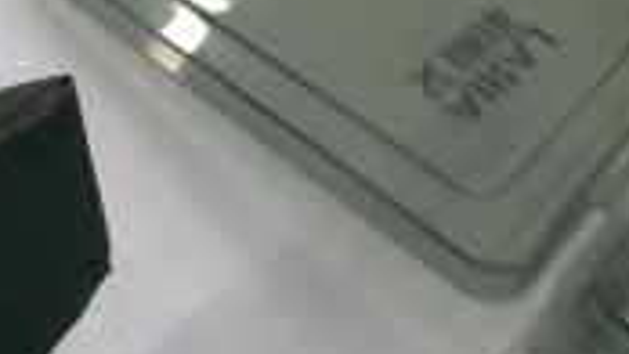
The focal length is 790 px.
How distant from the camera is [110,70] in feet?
0.520

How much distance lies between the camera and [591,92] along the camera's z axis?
154 mm

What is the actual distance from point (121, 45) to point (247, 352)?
67mm

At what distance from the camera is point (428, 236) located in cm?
14.1

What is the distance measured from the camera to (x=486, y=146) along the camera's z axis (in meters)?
0.149

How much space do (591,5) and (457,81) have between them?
37 mm

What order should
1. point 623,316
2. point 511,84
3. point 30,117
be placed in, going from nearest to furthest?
point 30,117
point 623,316
point 511,84

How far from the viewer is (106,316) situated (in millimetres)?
136

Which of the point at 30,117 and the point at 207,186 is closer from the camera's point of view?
the point at 30,117

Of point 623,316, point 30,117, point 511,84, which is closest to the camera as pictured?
point 30,117

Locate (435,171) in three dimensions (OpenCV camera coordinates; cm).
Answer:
(2.3, -0.1, 14.7)

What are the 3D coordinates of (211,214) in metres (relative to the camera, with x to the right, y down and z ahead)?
(-0.018, 0.007, 0.144)

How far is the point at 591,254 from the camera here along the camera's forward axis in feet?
0.455

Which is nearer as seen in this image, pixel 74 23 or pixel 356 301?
pixel 356 301

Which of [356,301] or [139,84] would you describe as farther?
[139,84]

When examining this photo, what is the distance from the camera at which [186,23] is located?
0.537 ft

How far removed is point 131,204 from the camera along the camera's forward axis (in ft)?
0.477

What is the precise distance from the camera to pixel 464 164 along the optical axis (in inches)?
5.81

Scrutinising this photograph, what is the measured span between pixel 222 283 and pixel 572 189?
0.067 meters

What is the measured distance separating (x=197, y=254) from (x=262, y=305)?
15mm

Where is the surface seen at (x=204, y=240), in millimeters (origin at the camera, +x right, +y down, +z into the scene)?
(-19, 11, 142)
